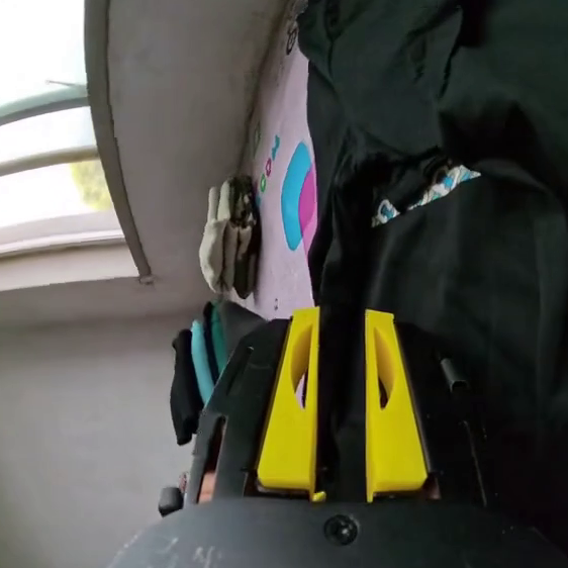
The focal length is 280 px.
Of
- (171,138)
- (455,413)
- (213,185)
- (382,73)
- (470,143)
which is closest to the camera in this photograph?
(455,413)

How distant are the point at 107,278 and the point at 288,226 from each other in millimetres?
1242

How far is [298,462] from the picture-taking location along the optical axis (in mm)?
58

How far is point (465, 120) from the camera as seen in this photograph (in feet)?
0.257

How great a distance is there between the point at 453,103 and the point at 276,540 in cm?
13.7

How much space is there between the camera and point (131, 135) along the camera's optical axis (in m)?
0.660

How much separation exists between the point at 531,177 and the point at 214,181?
920 mm

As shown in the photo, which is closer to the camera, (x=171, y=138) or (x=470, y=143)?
(x=470, y=143)

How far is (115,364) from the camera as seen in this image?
1549 mm

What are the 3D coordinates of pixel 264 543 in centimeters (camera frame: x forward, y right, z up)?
(3.8, -0.6, -4.6)

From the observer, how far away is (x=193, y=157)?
2.558ft

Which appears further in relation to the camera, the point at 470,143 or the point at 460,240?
the point at 460,240

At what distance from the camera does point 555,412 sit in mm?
62

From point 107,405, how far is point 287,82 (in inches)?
70.84

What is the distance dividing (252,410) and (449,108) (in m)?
0.122

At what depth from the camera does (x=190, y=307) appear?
1735 mm

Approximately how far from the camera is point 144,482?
1.256m

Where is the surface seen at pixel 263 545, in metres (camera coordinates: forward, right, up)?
(0.038, -0.006, -0.046)

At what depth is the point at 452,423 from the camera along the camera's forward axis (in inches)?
2.34

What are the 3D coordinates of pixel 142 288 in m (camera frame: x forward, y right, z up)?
(1.400, -0.744, -0.013)

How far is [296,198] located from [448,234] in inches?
9.72

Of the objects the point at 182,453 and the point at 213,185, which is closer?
the point at 213,185

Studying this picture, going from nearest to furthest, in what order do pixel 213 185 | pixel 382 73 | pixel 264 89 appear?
pixel 382 73
pixel 264 89
pixel 213 185
